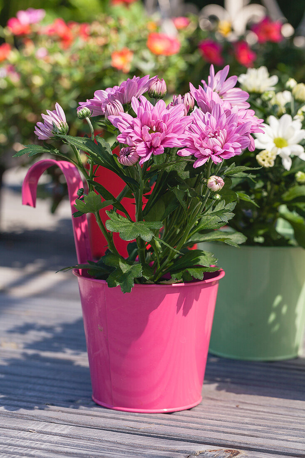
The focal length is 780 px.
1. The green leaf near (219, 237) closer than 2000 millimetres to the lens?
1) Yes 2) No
1
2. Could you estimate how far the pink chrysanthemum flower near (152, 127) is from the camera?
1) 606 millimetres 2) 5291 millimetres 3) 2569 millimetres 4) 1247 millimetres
1
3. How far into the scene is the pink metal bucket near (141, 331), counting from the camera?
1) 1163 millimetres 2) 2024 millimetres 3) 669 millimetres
3
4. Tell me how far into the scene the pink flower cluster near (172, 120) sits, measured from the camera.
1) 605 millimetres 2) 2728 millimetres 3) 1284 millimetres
1
